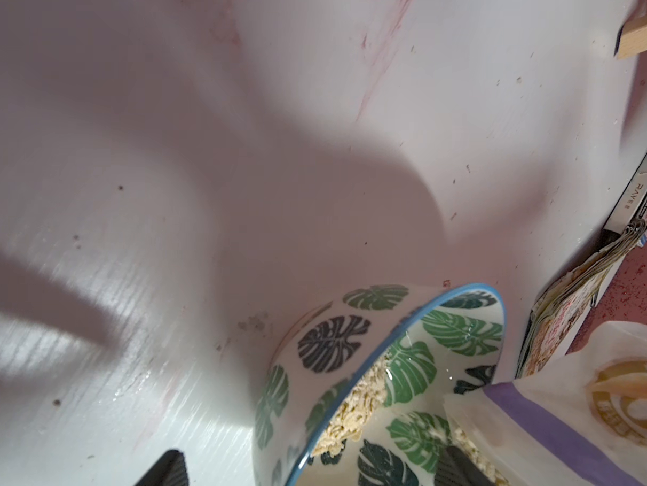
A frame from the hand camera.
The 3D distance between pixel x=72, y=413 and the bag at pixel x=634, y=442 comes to 0.18 m.
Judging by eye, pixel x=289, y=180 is 0.12 m from the camera.
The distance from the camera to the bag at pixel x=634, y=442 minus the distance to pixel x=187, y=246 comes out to 0.02 m.
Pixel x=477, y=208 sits 0.22 m from the camera.
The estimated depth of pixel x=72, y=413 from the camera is 0.10 m.
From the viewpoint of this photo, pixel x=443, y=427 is 0.17 m away.
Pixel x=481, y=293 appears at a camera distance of 0.12 m.
